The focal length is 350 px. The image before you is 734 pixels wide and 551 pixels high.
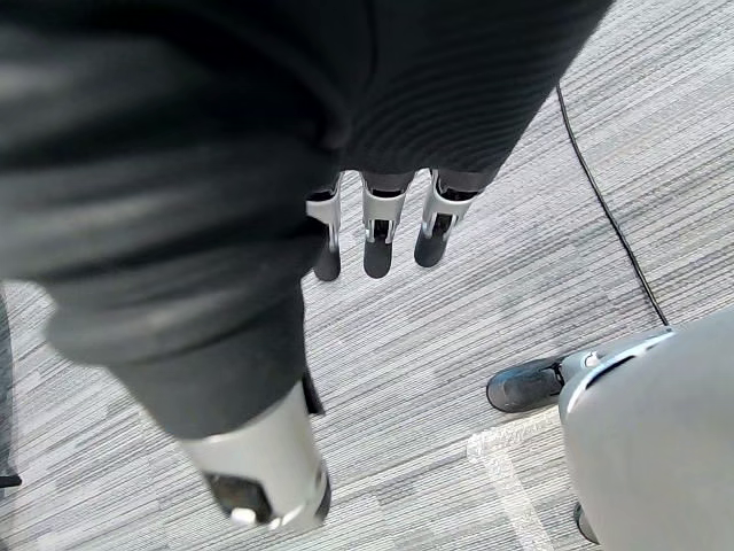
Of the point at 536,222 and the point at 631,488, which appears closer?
the point at 631,488

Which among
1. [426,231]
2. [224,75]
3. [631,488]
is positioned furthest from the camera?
[426,231]

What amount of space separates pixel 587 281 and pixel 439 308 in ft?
0.711

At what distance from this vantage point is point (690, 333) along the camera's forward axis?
0.397 feet

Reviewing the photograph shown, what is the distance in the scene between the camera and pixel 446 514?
0.537m

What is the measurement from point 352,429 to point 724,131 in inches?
27.92

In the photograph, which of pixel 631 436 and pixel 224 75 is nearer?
pixel 224 75

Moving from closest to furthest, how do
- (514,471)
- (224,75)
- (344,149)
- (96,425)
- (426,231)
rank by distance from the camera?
(224,75) → (344,149) → (426,231) → (514,471) → (96,425)

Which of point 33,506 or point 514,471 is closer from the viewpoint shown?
point 514,471

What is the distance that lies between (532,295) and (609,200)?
0.584 feet

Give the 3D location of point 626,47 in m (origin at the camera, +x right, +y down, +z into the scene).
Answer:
(0.417, -0.376, 0.526)

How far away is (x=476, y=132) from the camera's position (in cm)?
7.4

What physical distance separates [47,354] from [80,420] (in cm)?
19.8

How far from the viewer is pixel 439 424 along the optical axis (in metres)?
0.549

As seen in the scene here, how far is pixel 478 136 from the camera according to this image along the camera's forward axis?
76 mm

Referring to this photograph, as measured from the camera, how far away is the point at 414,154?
0.077 meters

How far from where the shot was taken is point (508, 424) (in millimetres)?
523

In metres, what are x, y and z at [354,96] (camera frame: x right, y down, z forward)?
(0.000, -0.029, 0.052)

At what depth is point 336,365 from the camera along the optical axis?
60.4 cm

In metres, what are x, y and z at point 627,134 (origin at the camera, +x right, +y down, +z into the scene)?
(0.406, -0.233, 0.515)

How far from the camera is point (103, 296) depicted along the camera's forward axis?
0.044 m

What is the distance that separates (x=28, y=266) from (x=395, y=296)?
55.5 cm

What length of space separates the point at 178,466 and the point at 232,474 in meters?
0.784
